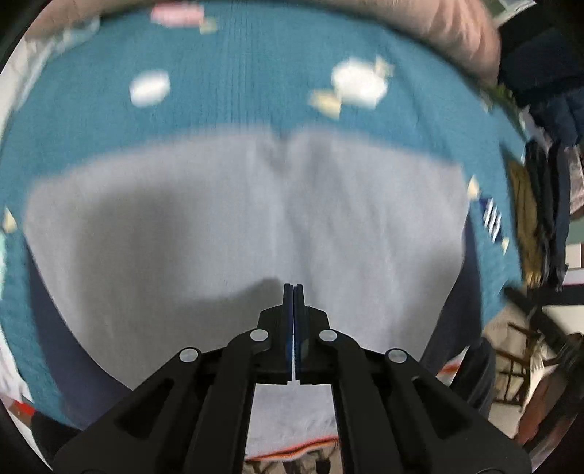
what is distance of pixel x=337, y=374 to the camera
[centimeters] ~6.1 cm.
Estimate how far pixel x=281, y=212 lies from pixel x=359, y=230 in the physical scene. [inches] ~2.4 in.
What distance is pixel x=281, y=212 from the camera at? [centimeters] ~15.5 cm.
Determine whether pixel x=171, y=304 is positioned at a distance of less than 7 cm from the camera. Nope.
